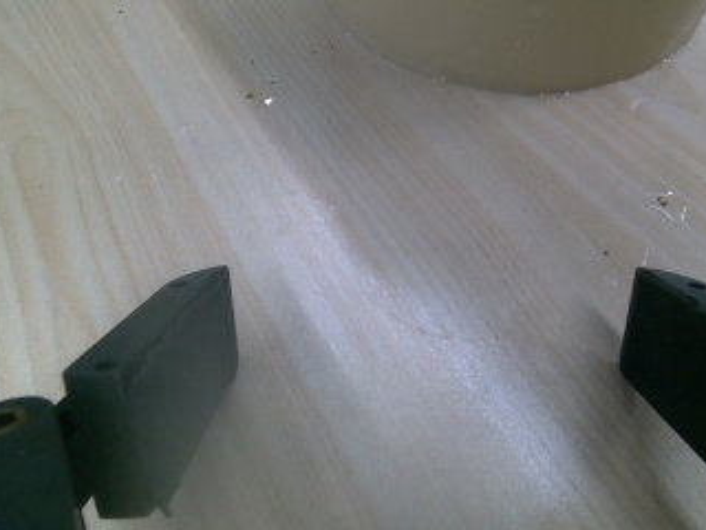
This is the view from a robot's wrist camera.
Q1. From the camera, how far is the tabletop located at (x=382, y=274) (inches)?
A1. 4.4 inches.

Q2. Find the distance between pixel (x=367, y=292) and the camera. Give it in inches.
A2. 4.3 inches.

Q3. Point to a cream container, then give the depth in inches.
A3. (x=515, y=43), 4.8 inches

